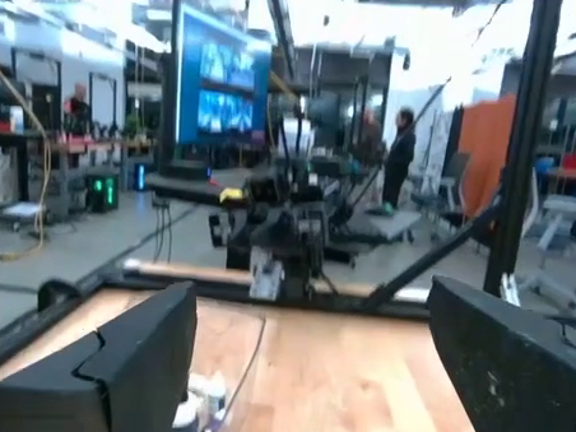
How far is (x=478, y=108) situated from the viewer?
3.988 m

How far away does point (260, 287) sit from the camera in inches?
30.37

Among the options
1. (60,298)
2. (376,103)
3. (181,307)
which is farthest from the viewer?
(376,103)

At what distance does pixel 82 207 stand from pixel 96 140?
659mm

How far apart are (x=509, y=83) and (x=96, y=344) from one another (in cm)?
493.6

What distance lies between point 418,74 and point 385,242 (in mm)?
4107

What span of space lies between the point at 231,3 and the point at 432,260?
422.9 cm

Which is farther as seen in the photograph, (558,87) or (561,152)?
(558,87)

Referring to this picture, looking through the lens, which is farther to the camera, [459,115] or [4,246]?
[459,115]

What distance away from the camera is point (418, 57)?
4.563 metres

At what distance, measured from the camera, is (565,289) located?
2805mm

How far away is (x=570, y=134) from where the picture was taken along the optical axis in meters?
3.949

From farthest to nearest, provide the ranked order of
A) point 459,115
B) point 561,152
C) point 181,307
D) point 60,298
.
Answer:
1. point 459,115
2. point 561,152
3. point 60,298
4. point 181,307

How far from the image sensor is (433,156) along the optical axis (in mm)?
4376

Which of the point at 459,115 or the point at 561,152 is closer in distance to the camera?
the point at 561,152

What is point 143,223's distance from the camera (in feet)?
12.962

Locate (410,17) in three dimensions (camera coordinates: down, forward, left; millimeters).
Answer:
(-2120, 4434, -1307)

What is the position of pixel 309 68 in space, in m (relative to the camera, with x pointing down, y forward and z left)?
(-1.679, 4.699, -0.235)

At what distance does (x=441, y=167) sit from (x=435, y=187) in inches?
9.42

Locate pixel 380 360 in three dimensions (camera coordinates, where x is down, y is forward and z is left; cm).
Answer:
(21.6, 62.3, -13.8)

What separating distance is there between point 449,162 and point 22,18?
4.928 meters

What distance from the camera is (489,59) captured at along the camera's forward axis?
4.252 meters

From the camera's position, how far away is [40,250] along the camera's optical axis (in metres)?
2.979
